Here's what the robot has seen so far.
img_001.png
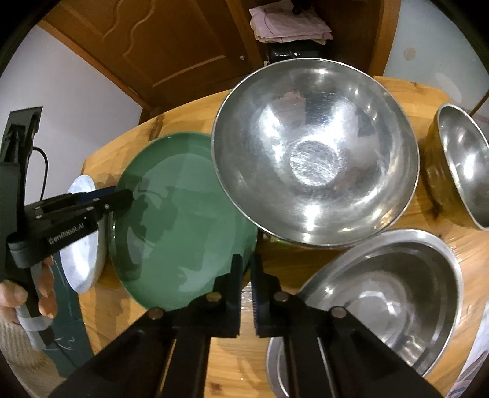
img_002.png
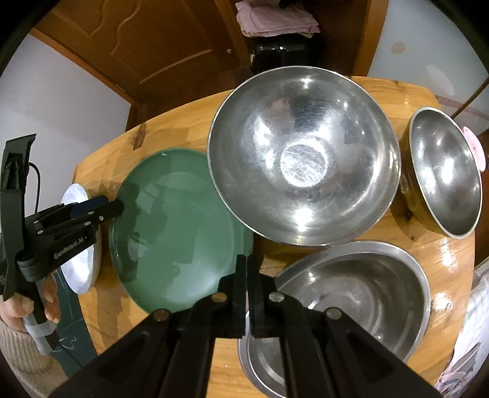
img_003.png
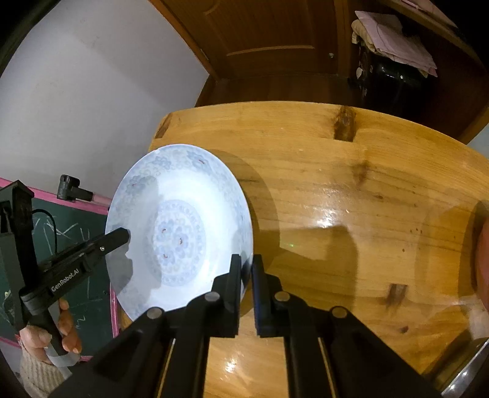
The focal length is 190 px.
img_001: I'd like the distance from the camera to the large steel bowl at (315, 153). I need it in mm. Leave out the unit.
130
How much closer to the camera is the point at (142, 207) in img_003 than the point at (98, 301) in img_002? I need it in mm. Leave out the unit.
31
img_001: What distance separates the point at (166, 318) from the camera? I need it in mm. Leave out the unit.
63
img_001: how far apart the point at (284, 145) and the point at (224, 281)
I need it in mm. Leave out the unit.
102
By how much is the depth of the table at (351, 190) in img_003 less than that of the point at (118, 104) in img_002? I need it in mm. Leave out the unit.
802
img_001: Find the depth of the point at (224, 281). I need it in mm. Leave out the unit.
93
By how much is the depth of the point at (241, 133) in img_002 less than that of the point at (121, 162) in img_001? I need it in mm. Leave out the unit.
93
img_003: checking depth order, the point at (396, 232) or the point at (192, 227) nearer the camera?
point at (396, 232)
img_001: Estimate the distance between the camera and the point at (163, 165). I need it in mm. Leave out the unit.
180
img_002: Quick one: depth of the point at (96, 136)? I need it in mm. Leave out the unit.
774
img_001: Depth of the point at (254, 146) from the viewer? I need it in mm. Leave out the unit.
126
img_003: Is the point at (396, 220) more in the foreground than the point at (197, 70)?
yes
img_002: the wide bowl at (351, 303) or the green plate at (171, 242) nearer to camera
wide bowl
